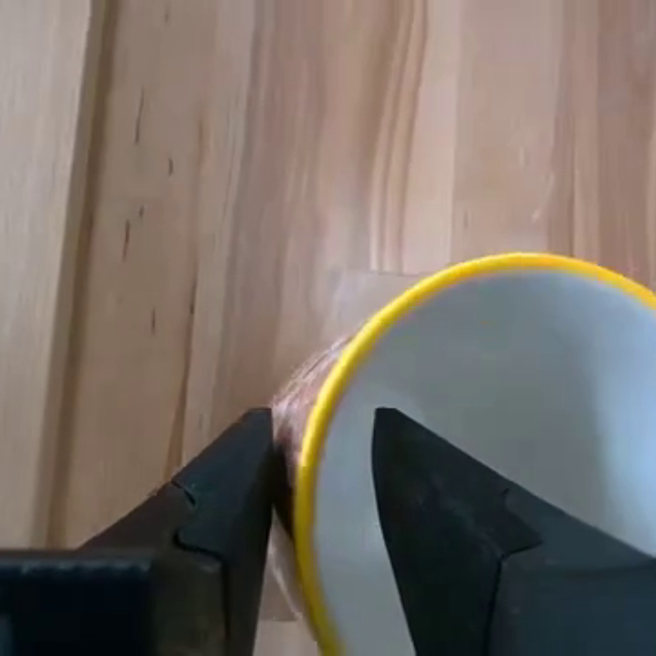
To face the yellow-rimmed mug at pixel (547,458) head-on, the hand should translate 1.7 inches to the right and 0.3 inches down.
